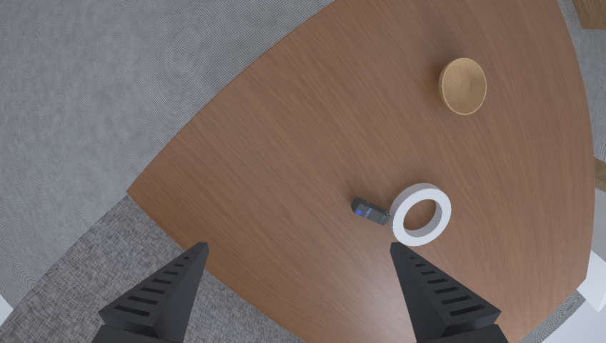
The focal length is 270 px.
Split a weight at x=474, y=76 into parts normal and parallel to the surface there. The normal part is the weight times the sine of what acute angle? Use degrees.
About 26°
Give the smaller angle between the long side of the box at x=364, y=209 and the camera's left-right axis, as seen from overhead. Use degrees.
About 27°
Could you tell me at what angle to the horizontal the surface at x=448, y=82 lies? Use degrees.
About 0°
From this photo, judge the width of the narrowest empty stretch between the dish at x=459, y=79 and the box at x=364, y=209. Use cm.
About 19.4 cm
